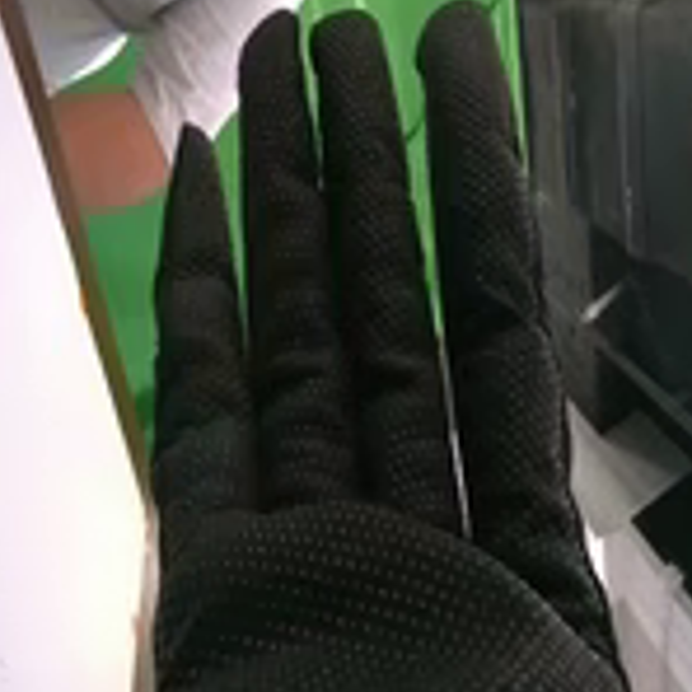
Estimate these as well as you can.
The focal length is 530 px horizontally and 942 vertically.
Q: Need depth of the spot at (680, 329) from the camera.
A) 100 cm
B) 151 cm
C) 227 cm
A: C)
Q: How far into the scene is the spot at (11, 161), counting from the camera?
A) 35 cm
B) 71 cm
A: A)
Q: Which is the more faraway one, the spot at (72, 301) or the spot at (586, 208)?
A) the spot at (586, 208)
B) the spot at (72, 301)
A: A)
Q: What's the camera's distance to the spot at (642, 521)?
A) 253 cm
B) 120 cm
A: A)
